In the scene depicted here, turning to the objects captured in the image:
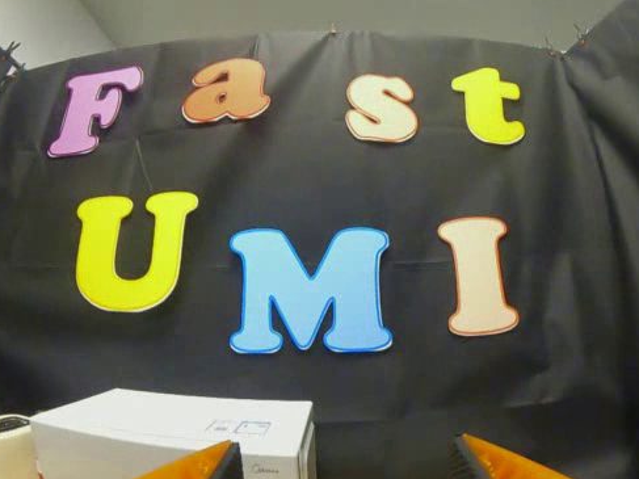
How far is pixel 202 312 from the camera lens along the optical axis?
86.9 centimetres

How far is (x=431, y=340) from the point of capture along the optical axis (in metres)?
0.831

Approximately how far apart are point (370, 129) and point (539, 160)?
43.4cm

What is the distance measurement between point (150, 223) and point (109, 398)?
1.487 feet

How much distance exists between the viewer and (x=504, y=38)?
3.800 feet

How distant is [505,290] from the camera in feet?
2.796

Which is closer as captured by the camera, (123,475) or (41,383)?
(123,475)

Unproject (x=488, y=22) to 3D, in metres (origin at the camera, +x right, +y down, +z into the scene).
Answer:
(0.998, -1.532, 2.131)

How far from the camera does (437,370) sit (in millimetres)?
809

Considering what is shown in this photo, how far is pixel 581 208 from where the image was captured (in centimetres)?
86.4

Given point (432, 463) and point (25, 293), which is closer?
point (432, 463)

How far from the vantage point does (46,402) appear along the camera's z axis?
0.799 meters

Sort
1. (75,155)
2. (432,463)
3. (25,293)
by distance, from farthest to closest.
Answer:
(75,155)
(25,293)
(432,463)

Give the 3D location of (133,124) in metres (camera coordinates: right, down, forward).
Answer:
(-0.495, -0.353, 1.012)

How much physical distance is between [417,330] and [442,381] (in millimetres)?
134

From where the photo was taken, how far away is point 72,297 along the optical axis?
0.870 metres

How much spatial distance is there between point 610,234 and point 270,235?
2.607ft

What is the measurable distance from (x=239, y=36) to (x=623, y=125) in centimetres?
108.1

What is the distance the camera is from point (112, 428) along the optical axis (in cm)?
48.6

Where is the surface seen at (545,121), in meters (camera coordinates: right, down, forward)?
(0.593, -0.370, 0.975)

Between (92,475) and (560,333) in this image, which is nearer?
(92,475)

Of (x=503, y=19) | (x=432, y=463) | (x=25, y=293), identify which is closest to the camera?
(x=432, y=463)

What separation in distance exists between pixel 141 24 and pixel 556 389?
2.987 meters
